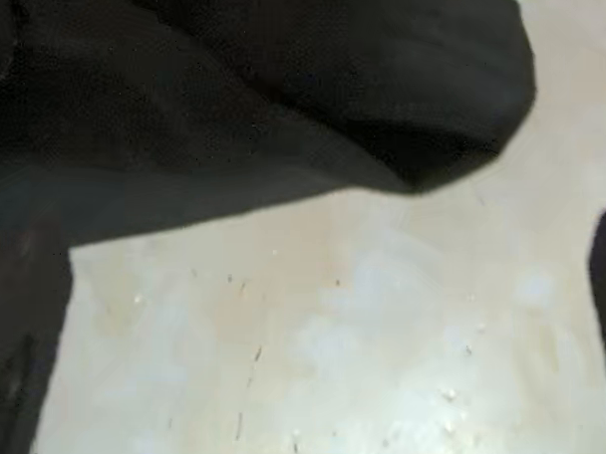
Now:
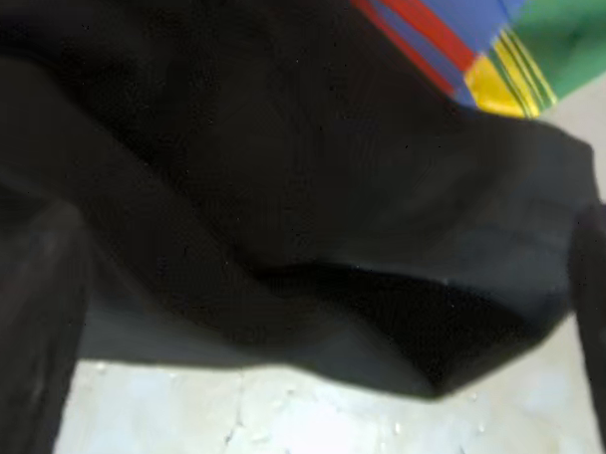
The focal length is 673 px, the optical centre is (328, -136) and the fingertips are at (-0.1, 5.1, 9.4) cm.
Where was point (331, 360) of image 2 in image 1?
[329, 160]
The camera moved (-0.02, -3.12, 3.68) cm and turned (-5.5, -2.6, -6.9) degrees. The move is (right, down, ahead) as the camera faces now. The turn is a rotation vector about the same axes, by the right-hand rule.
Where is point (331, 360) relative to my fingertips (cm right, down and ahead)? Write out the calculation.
Match in image 1: (329, 160)
Lens distortion: small
Without the rotation = (329, 160) rotated by (5.5, 2.6, 6.9) degrees = (328, 86)
Parallax in y = 86 − 360 = -274 px
Pixels from centre = 86 − (-136) = 222 px
Depth = (focal length × move down − pixels from centre × move ahead) / parallax = (673 × (-3.12) − 222 × 3.68) / (-274) = (-2099.76 − 816.96) / (-274) = -2916.72 / (-274) = 10.6 cm
Right of the camera ≈ 0.0 cm
Down from the camera ≈ 7.3 cm
From the fingertips = (right, down, depth) − fingertips = (0.0, 7.3, 10.6) − (-0.1, 5.1, 9.4) = (0.1, 2.2, 1.2) cm
Between the fingers? no
